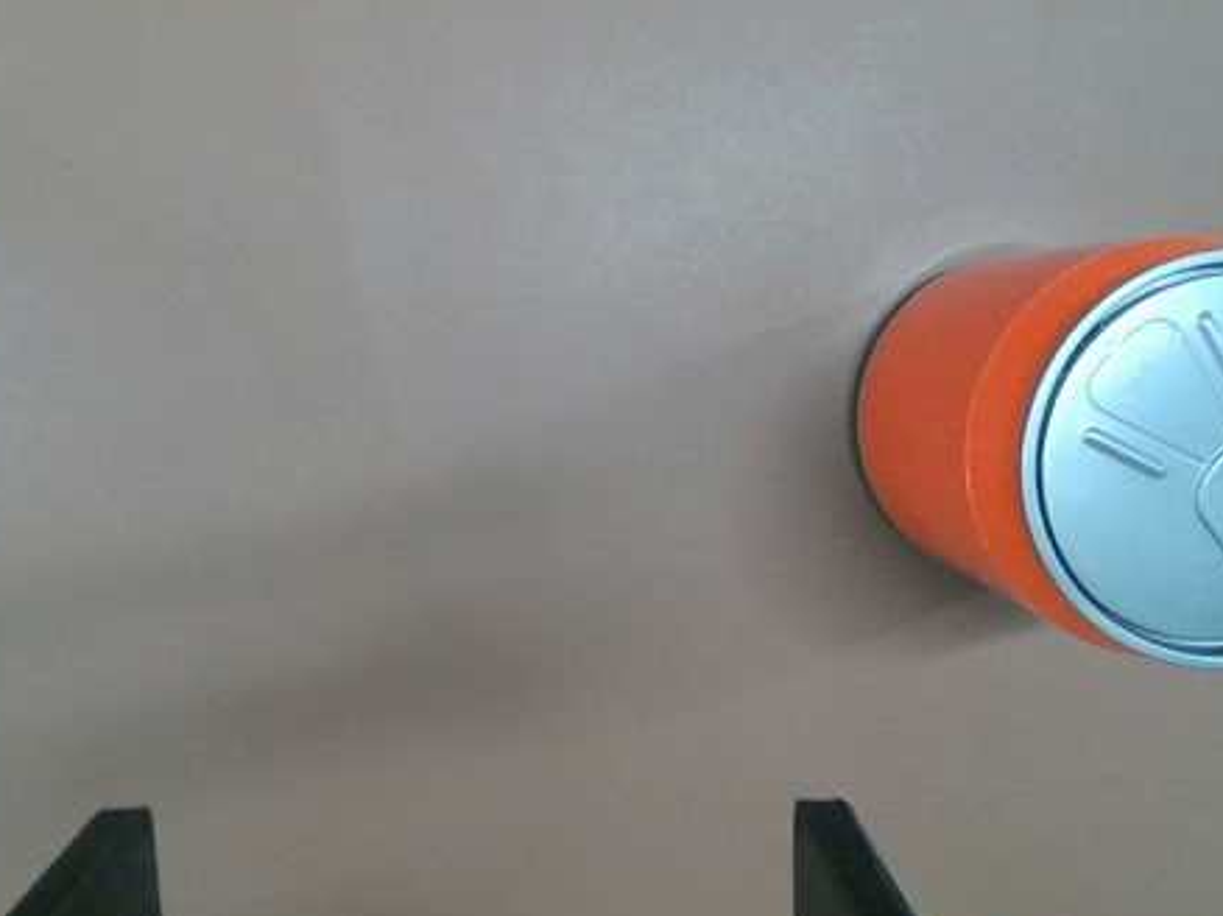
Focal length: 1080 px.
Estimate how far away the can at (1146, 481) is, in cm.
43.1
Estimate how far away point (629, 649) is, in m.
0.640
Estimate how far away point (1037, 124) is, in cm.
60.4
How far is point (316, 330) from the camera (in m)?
0.621
